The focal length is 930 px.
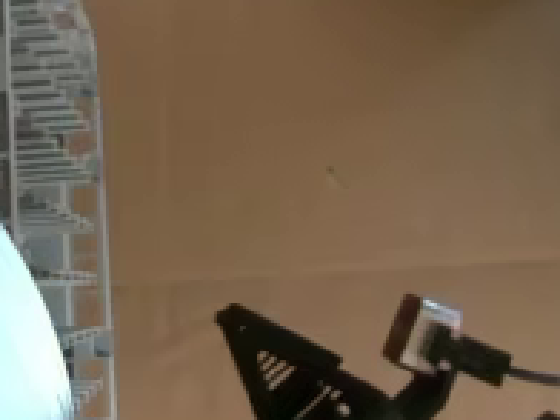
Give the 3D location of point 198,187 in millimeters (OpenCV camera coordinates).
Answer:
(-102, -28, 1137)

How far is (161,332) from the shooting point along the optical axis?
112.0 cm

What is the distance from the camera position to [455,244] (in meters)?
1.15

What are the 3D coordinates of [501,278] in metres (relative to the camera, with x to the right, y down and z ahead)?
(0.240, 0.076, 1.149)

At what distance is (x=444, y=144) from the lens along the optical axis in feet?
3.80

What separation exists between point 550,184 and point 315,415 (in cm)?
73.1

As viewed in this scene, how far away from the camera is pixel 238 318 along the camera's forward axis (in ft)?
1.78

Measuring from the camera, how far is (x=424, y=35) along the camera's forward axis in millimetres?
1167

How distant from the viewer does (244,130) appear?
114.5 centimetres

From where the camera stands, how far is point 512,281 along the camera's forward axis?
1151 mm

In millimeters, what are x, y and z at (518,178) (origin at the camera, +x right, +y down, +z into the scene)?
(263, -39, 1160)

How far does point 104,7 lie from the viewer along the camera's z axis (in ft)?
3.77

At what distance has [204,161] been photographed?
44.86 inches
